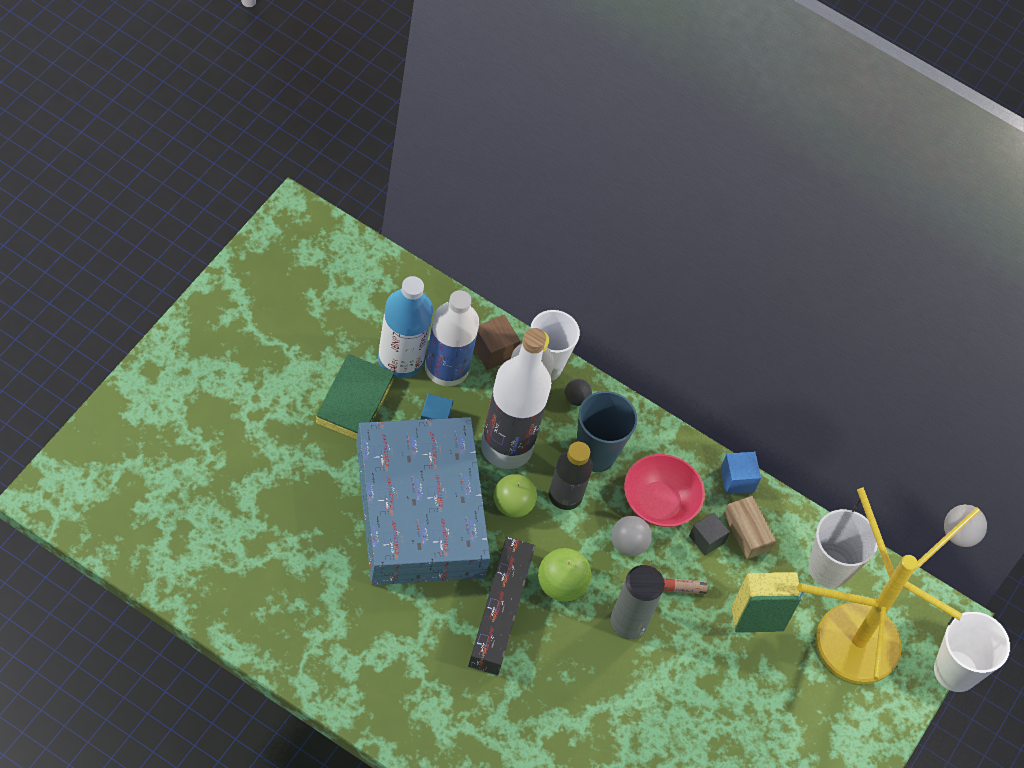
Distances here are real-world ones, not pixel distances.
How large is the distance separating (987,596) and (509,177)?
3.535 ft

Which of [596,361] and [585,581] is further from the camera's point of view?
[596,361]

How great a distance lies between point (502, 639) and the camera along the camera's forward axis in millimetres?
3104

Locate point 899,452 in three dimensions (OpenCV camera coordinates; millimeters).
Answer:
(631, 111, 3730)

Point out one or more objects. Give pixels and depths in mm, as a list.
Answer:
- can (637, 601): 3064 mm
- sponge (354, 396): 3279 mm

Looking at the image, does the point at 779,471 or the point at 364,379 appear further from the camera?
the point at 779,471

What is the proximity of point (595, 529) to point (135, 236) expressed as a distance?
1.289 metres

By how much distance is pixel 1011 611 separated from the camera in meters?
3.984

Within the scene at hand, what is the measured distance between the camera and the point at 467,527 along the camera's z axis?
3.154 metres

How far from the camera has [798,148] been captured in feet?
10.902

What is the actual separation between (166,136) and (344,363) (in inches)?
44.24

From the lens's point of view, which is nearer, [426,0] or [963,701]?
[426,0]

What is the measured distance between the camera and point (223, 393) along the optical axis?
10.771 feet

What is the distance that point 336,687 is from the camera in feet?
10.100

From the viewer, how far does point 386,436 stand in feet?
10.530

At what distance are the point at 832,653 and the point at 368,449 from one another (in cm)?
70.4

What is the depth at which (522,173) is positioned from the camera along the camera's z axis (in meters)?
3.760

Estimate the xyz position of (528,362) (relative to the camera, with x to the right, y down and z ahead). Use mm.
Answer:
(22, -29, 3068)
